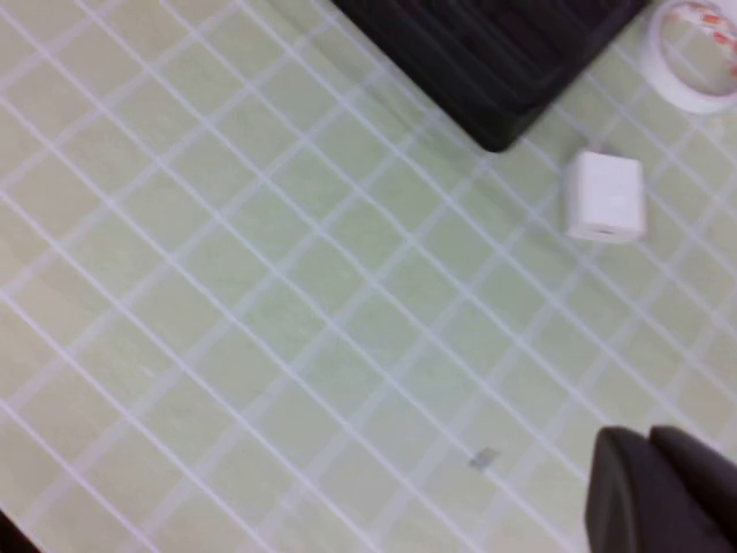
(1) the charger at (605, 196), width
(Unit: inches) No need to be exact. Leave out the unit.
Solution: 2
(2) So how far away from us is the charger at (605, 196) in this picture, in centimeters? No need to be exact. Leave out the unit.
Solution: 48
